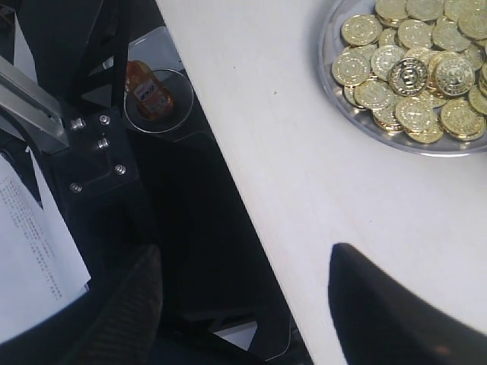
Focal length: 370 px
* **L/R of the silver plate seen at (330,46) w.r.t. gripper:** right
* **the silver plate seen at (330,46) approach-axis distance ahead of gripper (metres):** 0.280
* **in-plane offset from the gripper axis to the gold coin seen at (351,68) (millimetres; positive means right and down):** [103, -38]
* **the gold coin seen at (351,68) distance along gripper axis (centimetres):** 25.9
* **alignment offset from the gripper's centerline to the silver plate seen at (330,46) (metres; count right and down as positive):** [0.087, -0.057]
